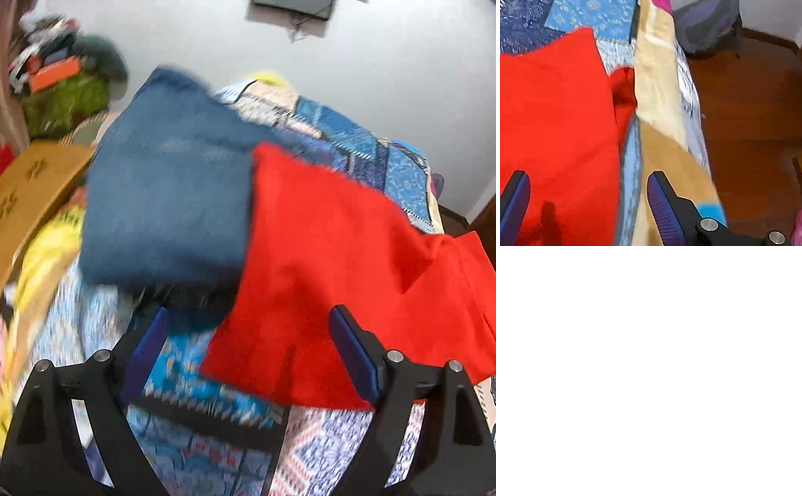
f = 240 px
### Can you tell how far the dark bag at (709, 20) is from the camera? Report lengths in mm. Roughly is fine. Leave out the unit.
1202

### How far away from the viewer does the spot at (725, 142) sit? Report lengths in mm. Roughly is fine. Leave out the unit.
1056

### i need the depth for the spot at (604, 151)
Report lengths in mm. Roughly is fine. Leave out the unit.
192

### The spot at (517, 83): more than 100 mm from the lens or not? Yes or no?
yes

### How far is the spot at (717, 139) located from the dark bag at (709, 20)? Report lengths in mm. Roughly is fine. Leave out the unit.
620

